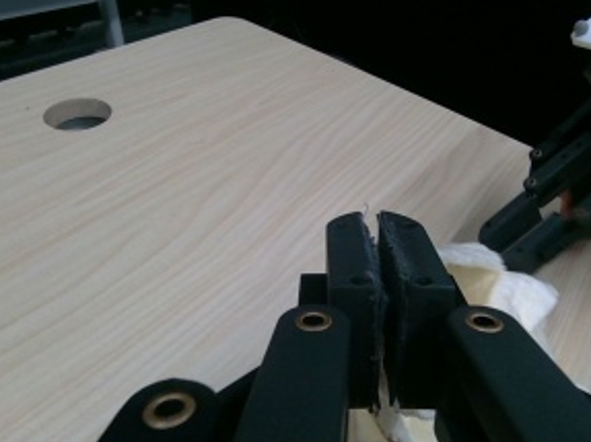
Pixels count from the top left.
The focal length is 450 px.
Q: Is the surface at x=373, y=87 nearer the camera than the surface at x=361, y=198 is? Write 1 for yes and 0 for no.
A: 0
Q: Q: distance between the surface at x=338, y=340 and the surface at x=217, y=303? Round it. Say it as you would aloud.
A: nineteen centimetres
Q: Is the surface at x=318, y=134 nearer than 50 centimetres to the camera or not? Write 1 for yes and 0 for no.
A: 1
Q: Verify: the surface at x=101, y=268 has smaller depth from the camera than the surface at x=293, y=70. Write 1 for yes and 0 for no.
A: 1
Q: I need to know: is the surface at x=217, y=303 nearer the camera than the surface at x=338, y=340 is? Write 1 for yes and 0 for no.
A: 0
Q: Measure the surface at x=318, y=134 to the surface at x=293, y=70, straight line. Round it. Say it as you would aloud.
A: eleven centimetres
